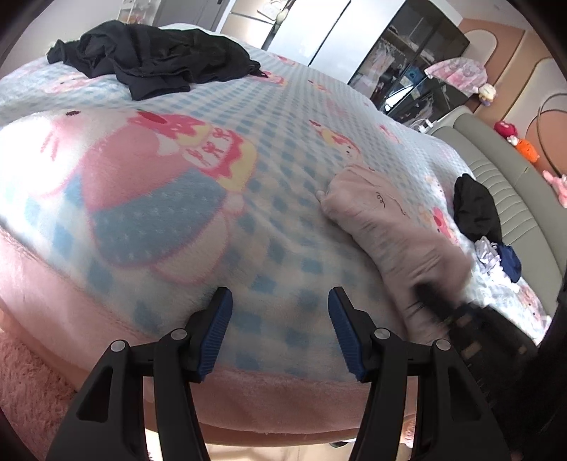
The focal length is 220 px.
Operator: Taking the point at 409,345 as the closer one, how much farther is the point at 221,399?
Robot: 2.0 centimetres.
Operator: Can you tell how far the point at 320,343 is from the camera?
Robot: 12.9 centimetres.
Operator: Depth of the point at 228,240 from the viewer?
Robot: 11.6 centimetres.
